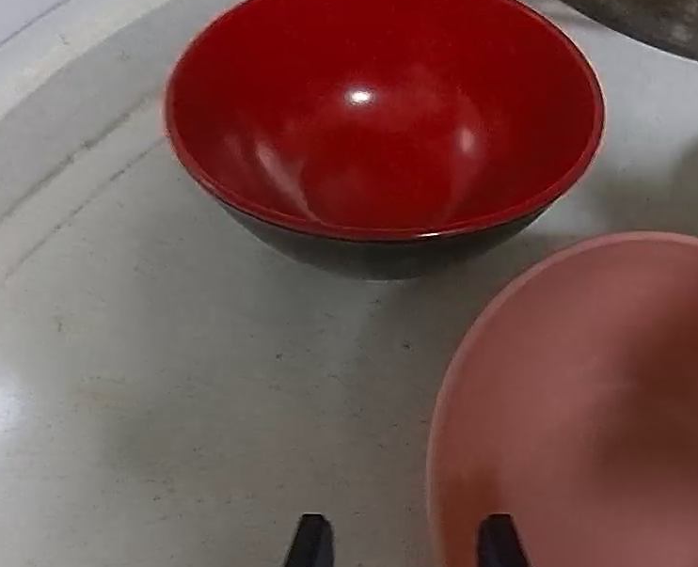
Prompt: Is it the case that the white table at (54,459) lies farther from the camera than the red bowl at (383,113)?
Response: No.

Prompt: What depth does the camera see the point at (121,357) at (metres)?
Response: 0.181 metres.

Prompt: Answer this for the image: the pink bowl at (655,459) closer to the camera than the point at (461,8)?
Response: Yes.

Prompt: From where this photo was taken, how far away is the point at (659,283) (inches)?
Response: 5.4 inches.

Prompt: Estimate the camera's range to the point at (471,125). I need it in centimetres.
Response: 19.4 centimetres.

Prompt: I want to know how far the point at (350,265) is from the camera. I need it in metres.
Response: 0.149 metres.

